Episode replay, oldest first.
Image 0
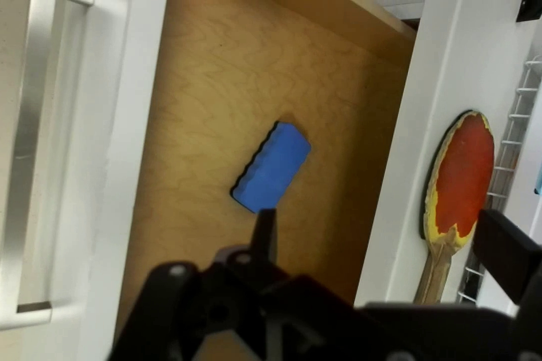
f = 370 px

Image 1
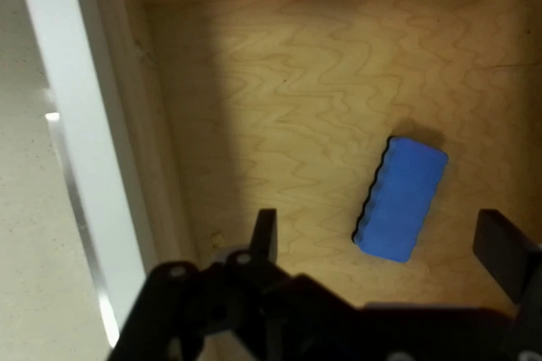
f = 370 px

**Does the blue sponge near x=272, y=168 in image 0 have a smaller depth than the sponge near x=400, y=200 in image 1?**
nope

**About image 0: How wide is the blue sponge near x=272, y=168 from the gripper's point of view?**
2.1 in

